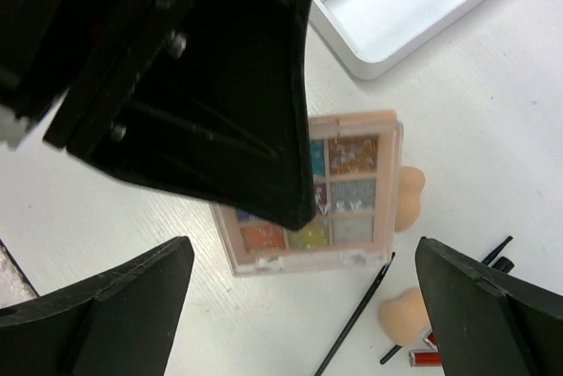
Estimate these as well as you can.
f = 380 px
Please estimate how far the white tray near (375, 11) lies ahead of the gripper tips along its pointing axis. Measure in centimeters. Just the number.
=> 27.7
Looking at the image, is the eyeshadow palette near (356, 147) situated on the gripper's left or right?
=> right
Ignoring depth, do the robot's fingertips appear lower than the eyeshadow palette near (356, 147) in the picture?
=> yes
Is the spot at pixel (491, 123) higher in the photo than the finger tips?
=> yes
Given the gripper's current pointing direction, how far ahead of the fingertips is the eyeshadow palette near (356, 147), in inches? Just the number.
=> 0.7
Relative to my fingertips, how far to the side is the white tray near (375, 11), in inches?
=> right 2.7
